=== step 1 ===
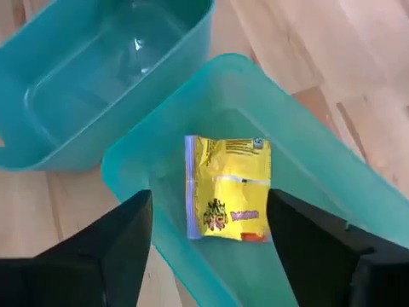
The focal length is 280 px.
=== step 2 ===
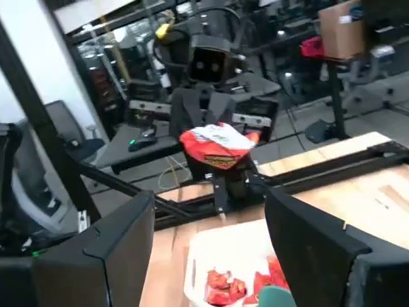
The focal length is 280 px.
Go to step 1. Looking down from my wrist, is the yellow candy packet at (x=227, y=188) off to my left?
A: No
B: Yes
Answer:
A: No
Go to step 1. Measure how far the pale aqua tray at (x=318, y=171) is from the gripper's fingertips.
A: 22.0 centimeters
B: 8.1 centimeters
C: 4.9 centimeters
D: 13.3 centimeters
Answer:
D: 13.3 centimeters
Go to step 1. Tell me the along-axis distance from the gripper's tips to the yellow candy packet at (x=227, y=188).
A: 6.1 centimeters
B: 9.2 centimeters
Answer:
B: 9.2 centimeters
